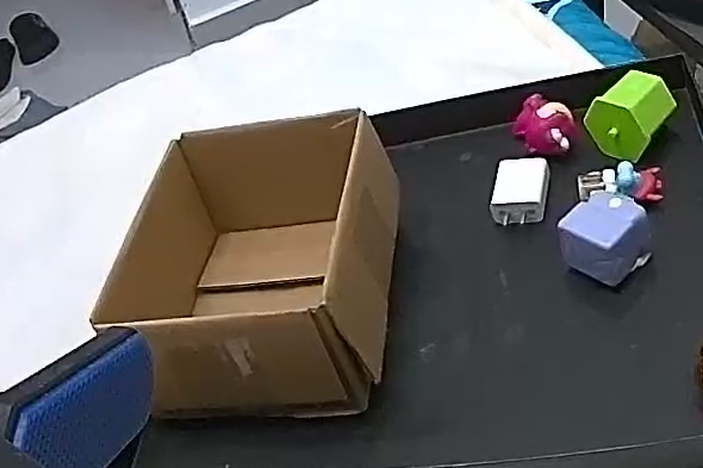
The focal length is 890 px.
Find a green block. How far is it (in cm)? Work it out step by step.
Pixel: (638, 105)
Edge pixels: (601, 150), (656, 76)
Apparent size = sqrt((656 - 601)^2 + (150 - 76)^2) = 92 px
Real size: about 6.9 cm
Depth = focal length * real size / apparent size = 890 * 6.9 / 92 = 66.8 cm
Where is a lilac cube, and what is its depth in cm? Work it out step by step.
Pixel: (604, 235)
Edge pixels: (571, 269), (639, 206)
Apparent size = sqrt((639 - 571)^2 + (269 - 206)^2) = 93 px
Real size: about 6.0 cm
Depth = focal length * real size / apparent size = 890 * 6.0 / 93 = 57.4 cm
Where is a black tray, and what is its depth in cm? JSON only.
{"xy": [526, 374], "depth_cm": 52.5}
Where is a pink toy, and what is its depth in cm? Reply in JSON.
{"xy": [545, 126], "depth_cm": 65.8}
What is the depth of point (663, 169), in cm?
63.4
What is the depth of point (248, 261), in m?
0.66
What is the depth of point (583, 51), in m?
0.77
